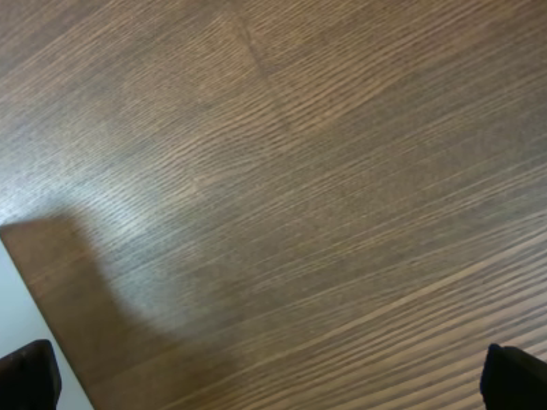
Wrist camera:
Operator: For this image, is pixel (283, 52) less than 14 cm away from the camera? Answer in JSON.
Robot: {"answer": false}
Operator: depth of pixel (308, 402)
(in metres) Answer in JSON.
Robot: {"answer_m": 0.302}
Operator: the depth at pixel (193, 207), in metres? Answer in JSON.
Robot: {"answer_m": 0.306}
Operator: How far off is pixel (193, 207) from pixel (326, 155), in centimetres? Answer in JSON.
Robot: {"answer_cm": 9.7}
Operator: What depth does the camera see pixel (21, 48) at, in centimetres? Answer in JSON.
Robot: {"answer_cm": 32.4}
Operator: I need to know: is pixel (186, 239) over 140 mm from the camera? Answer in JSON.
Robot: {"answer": true}
